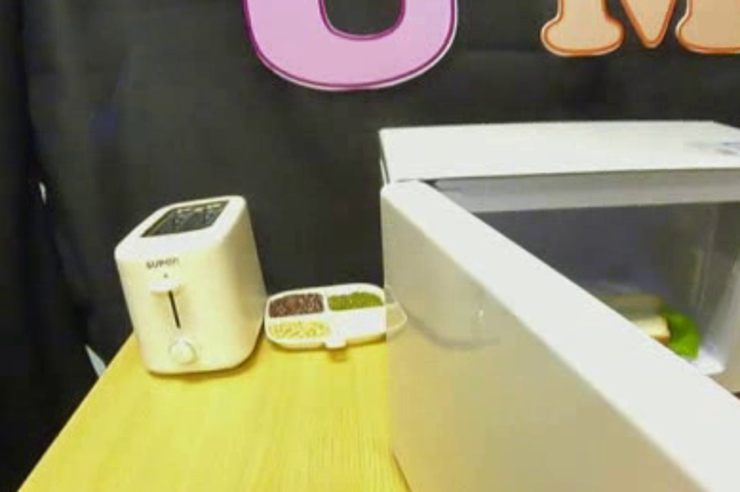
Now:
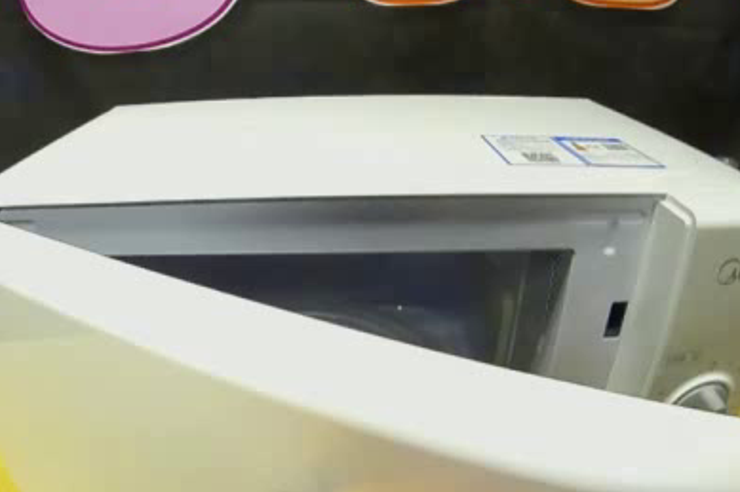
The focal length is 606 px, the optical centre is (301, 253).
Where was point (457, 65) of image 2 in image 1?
[608, 100]
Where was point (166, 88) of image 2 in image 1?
[388, 118]
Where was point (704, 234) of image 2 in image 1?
out of view
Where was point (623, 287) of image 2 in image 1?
out of view
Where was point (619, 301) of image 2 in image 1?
out of view
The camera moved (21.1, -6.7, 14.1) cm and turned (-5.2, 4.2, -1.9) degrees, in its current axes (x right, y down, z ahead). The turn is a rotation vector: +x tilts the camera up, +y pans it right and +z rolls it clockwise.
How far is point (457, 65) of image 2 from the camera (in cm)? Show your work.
In image 1: (608, 100)
Lens distortion: too large to triangulate
Estimated depth ≈ 57.3 cm
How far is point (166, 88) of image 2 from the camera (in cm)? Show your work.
In image 1: (388, 118)
Lens distortion: too large to triangulate
Estimated depth ≈ 61.8 cm
